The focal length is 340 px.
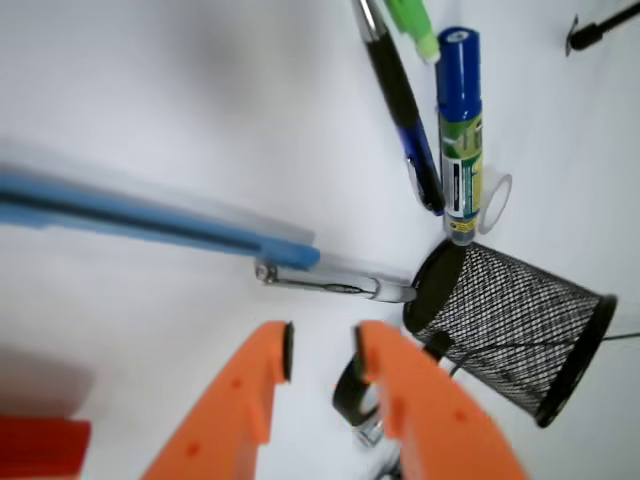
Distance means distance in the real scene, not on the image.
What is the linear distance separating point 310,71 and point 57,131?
6.8 cm

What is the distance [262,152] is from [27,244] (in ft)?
0.20

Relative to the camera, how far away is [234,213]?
0.10 m

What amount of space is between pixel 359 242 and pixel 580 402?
713 mm

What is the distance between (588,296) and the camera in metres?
0.20

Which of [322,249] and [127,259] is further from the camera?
[322,249]

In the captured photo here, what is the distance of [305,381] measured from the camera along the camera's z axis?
0.18 meters

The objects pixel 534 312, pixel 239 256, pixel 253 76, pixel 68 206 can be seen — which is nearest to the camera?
pixel 68 206

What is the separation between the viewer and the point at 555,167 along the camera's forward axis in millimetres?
397

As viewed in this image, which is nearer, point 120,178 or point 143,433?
point 120,178

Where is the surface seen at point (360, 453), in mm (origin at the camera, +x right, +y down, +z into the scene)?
(27, 193, 318)

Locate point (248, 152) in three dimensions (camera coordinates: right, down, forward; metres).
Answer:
(-0.024, -0.027, 0.100)

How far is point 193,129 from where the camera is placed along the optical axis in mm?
86

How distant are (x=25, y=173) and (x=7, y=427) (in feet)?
0.18

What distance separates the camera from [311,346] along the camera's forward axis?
172 millimetres

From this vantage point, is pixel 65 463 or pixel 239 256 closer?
pixel 65 463

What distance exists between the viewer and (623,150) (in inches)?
16.90

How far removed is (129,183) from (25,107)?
0.076ft

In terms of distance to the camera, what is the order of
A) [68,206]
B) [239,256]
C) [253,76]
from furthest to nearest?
[239,256], [253,76], [68,206]

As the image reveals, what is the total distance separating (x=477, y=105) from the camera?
0.503 feet

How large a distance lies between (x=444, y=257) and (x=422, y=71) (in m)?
0.13

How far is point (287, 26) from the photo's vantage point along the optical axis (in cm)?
9.3

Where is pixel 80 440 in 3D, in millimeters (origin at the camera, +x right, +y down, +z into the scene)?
(-63, 49, 85)
